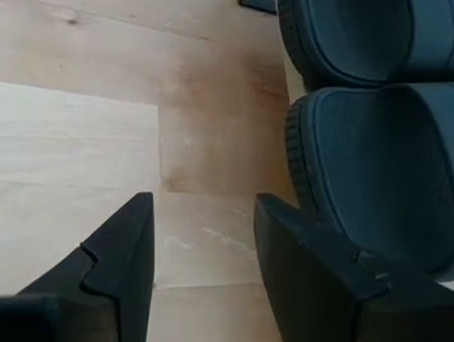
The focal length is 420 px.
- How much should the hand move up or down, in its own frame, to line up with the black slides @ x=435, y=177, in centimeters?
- Move the gripper 2.3cm down.
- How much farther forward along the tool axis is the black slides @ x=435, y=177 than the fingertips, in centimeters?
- Approximately 6.6cm.
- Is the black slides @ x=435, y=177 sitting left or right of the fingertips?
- The black slides @ x=435, y=177? right.
